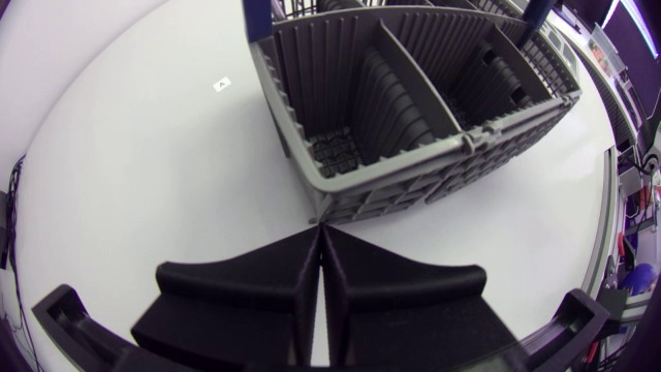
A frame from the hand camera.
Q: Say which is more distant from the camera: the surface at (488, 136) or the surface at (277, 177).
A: I think the surface at (277, 177).
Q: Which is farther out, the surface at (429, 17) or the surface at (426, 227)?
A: The surface at (426, 227).
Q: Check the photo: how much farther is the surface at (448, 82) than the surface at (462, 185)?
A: The surface at (448, 82) is farther by 30 millimeters.
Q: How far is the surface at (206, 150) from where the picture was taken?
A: Roughly 194 millimeters from the viewpoint.
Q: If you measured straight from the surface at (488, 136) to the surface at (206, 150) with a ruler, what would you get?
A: Around 210 millimeters.
